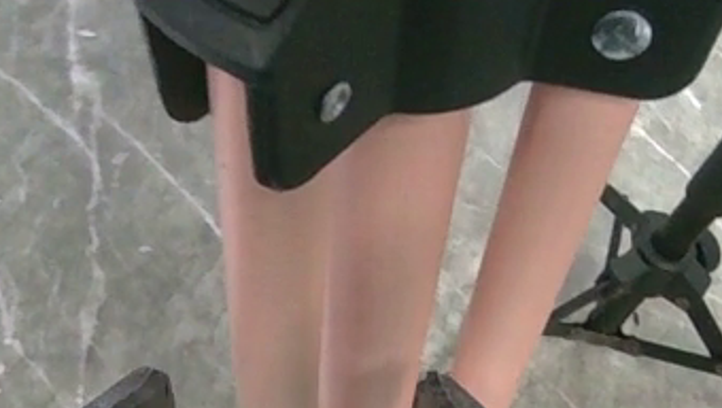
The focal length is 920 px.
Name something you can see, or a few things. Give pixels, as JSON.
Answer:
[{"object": "pink legs", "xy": [323, 319]}]

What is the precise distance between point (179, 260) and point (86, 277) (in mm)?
43

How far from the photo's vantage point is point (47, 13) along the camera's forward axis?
1.642 feet

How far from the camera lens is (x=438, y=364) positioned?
1.370 feet

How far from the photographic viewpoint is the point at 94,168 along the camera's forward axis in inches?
17.66

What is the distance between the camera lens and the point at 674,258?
363 millimetres

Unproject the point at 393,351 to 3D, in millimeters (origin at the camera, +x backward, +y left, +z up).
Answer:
(-161, -6, -26)

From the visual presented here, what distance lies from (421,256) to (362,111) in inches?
1.81

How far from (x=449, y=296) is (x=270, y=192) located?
0.344m

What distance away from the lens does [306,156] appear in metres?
0.095

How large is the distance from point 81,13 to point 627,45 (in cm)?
44.8

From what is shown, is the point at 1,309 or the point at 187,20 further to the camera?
the point at 1,309

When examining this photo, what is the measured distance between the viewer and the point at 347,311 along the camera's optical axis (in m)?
0.151

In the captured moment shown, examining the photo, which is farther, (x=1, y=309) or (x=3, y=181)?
(x=3, y=181)

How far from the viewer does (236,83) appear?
0.281ft

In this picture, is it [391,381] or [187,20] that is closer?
[187,20]

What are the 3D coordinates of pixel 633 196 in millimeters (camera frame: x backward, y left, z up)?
(-491, -144, 3)

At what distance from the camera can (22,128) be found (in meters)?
0.456
